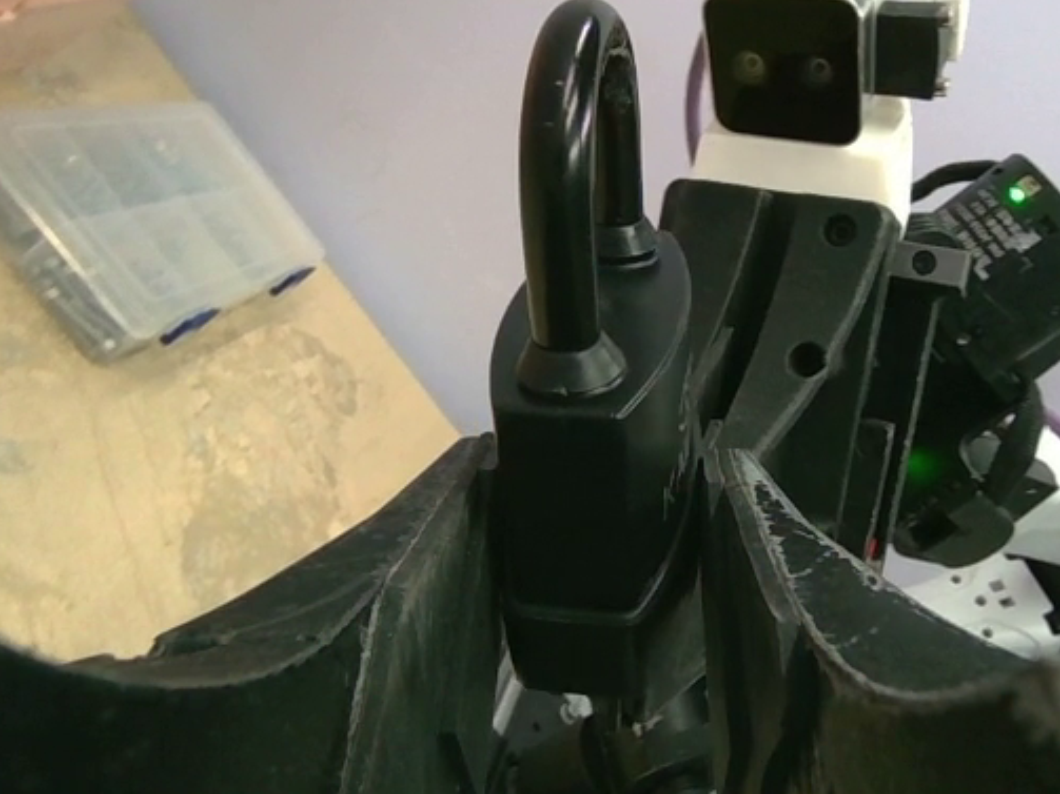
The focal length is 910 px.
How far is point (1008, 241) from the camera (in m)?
0.276
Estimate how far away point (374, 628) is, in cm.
7.6
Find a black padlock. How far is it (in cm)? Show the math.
Pixel: (589, 344)
Edge pixels: (493, 350), (687, 347)
Apparent size = sqrt((687 - 493)^2 + (350 - 347)^2) = 194 px
Physical size: about 2.5 cm
Distance from the camera = focal length * physical size / apparent size = 910 * 2.5 / 194 = 11.7 cm
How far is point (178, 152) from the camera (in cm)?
55.8
